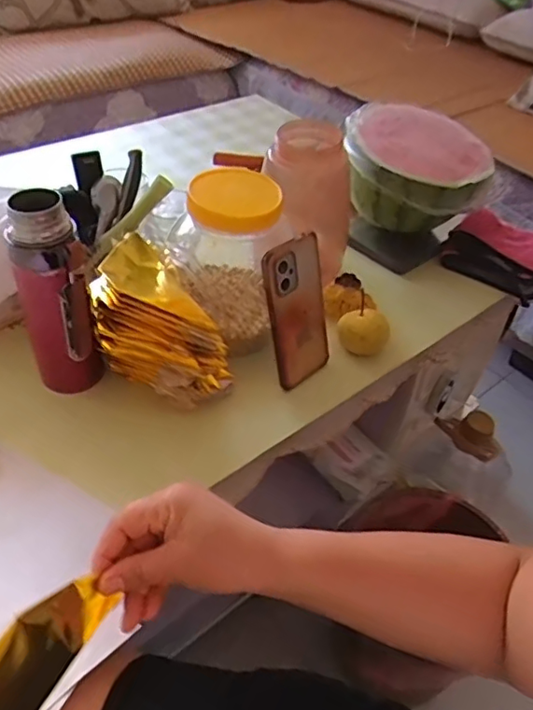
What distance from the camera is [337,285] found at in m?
0.724

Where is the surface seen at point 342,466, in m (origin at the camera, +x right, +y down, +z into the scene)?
(0.120, 0.178, 0.917)

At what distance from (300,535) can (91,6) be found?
1.825 metres

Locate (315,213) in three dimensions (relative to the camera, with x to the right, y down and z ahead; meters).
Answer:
(0.066, -0.191, 0.761)

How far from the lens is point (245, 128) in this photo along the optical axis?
1.133 meters

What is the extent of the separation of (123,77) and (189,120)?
0.566 m

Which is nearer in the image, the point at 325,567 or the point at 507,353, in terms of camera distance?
the point at 325,567

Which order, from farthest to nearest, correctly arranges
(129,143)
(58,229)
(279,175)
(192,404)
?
1. (129,143)
2. (279,175)
3. (192,404)
4. (58,229)

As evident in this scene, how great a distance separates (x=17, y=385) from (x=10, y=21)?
151.0 centimetres

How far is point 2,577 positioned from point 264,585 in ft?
0.763

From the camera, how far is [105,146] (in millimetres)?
1095

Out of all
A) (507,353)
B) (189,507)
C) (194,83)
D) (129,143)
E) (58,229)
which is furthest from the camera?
(194,83)

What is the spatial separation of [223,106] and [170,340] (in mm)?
801

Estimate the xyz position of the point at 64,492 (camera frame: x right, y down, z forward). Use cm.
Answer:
(-18.6, 12.6, 52.9)

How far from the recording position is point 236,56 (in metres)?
1.618

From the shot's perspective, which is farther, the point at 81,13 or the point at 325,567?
the point at 81,13

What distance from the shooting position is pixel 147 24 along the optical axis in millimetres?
1751

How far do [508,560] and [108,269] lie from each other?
42.8 cm

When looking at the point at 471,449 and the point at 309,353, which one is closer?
the point at 309,353

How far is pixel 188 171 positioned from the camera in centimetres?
99.0

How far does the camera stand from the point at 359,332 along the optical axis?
663mm

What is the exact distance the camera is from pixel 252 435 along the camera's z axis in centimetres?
60.8

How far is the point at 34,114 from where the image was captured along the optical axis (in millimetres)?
1377
